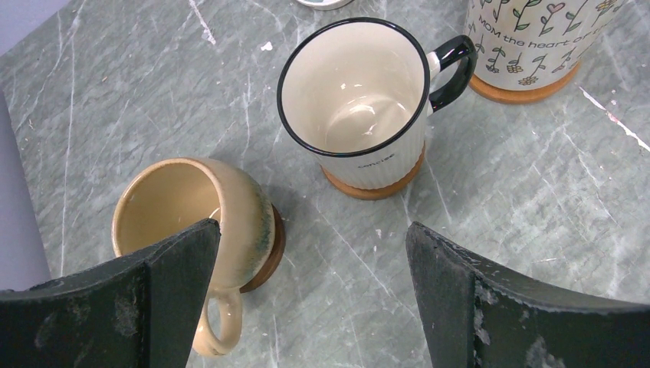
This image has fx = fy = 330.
**Question:** How far forward of the tool tip is the tan mug at (185,191), along the tool axis?
(a) 4.7 cm
(b) 12.7 cm
(c) 21.0 cm
(d) 7.7 cm
**Answer:** (d)

**Question:** Where does the tan mug at (185,191) sit, left or right, with respect to the gripper?
(a) left
(b) right
**Answer:** (a)

